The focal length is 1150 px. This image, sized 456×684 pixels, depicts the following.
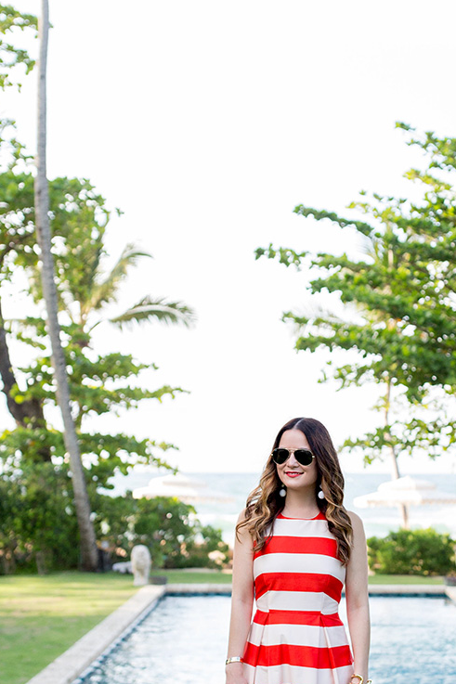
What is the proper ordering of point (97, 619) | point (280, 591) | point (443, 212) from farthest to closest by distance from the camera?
point (443, 212) > point (97, 619) > point (280, 591)

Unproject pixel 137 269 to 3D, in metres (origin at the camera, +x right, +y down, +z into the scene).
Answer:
(-1.56, -1.26, 20.09)

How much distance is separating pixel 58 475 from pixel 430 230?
7.07 meters

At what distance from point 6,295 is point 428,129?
7631 millimetres

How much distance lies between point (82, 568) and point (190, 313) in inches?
178

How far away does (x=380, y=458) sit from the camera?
877 inches

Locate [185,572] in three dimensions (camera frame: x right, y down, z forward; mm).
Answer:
(-645, 3516, 17642)

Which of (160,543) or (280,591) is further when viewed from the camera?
(160,543)

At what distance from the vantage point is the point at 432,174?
18142mm

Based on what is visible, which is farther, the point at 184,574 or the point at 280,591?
the point at 184,574

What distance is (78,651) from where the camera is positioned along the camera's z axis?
10.2 meters

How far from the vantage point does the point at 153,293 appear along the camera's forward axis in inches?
770

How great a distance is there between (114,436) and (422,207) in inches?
246

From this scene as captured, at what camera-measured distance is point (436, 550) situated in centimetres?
1804

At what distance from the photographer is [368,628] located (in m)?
3.32

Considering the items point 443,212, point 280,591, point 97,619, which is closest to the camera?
point 280,591

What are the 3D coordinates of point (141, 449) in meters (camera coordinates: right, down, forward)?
(-1.43, 1.79, 19.23)

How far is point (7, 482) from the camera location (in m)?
18.1

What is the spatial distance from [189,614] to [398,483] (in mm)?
11793

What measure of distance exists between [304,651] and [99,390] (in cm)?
1550

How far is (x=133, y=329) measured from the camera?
19.6 meters

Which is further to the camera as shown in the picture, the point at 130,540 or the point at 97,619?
the point at 130,540

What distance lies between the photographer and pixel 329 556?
3.39m
